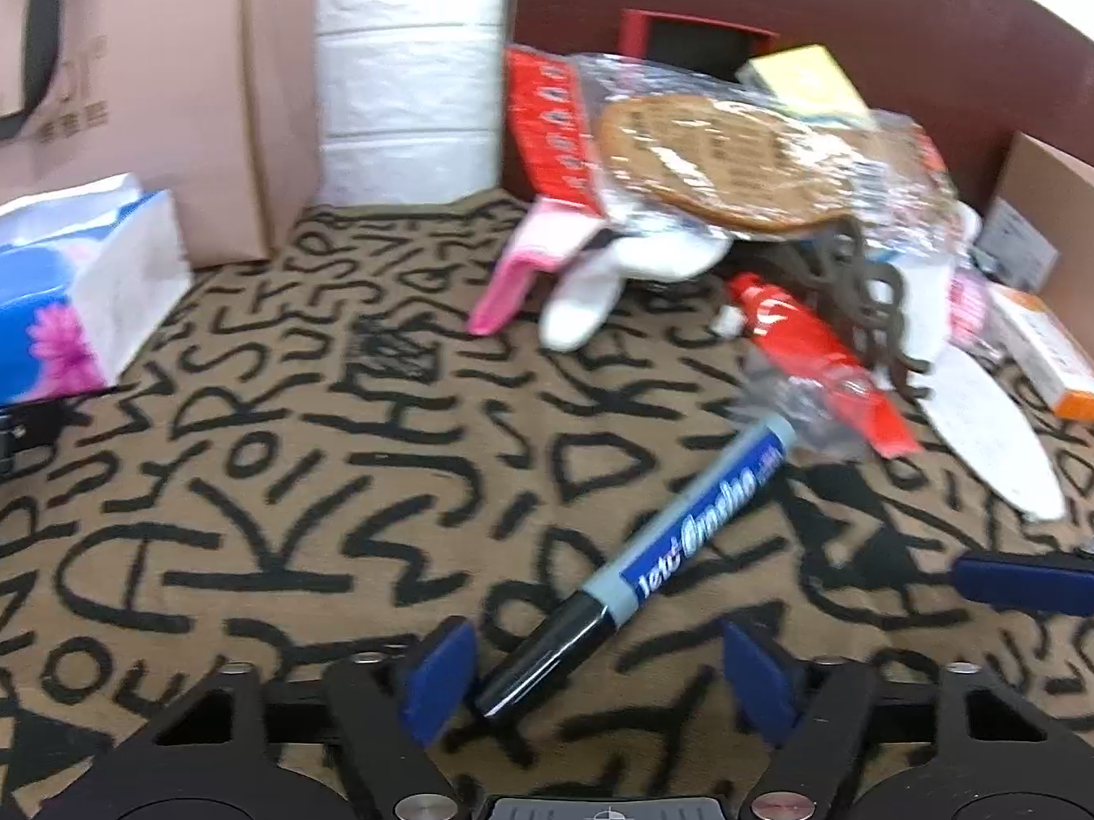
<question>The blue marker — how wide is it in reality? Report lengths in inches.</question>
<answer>0.6</answer>
